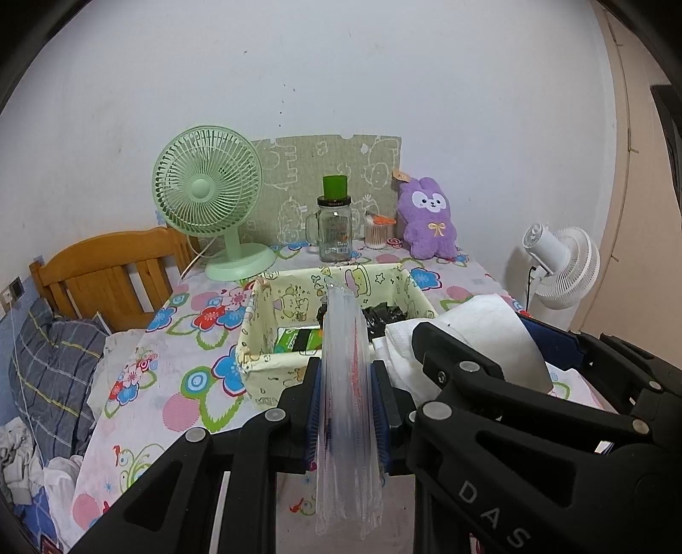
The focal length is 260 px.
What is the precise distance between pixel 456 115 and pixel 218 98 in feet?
2.063

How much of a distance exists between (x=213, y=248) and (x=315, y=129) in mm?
426

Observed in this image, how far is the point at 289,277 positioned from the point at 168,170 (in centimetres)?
31.7

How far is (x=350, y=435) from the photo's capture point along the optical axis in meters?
0.085

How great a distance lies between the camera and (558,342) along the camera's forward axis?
0.329 feet

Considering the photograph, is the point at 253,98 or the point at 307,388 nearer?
the point at 307,388

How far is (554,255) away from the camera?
60.1cm

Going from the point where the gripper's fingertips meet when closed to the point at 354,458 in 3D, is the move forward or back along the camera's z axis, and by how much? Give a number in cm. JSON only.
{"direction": "back", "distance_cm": 5.0}

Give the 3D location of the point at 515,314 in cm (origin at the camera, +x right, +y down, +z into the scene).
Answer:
(9.2, 0.9, 11.9)

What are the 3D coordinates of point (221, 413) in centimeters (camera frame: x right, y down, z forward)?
(-14.5, 13.6, 26.5)

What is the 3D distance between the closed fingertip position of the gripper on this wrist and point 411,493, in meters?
0.171

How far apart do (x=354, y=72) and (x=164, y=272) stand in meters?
0.776

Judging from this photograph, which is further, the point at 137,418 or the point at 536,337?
the point at 137,418

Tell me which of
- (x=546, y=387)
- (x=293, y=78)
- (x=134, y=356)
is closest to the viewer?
(x=546, y=387)

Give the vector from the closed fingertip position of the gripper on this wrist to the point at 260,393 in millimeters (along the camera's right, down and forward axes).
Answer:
(-80, 56, 100)

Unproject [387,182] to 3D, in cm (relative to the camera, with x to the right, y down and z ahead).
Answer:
(11.6, -30.7, 64.3)

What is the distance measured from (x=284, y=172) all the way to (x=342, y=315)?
1.999ft

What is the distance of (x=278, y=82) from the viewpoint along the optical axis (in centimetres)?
46.3

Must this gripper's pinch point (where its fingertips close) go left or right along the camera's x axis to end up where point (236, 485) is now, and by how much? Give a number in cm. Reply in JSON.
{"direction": "left", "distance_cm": 2.5}

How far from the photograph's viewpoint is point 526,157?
616 millimetres

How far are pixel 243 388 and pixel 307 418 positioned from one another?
262mm

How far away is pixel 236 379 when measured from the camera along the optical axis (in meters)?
0.310

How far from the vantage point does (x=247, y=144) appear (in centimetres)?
37.6

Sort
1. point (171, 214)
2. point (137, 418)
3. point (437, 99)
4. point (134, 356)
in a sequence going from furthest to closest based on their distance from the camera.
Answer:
point (437, 99) > point (171, 214) > point (134, 356) > point (137, 418)

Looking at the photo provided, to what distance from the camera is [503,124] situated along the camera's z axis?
0.555 meters

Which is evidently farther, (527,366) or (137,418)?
(137,418)

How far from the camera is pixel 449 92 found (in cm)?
50.7
